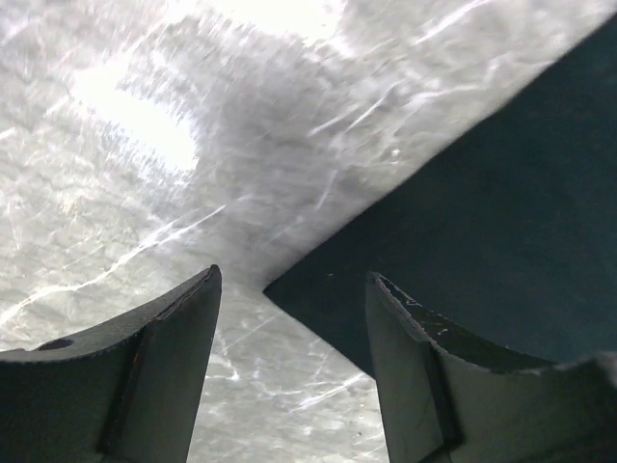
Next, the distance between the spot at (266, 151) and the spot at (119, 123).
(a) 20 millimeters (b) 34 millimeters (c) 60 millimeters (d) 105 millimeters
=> c
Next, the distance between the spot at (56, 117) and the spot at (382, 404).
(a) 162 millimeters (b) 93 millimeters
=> a
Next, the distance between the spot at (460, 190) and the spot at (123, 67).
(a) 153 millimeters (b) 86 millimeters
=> a
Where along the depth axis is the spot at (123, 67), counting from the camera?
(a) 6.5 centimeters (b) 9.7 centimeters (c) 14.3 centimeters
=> c
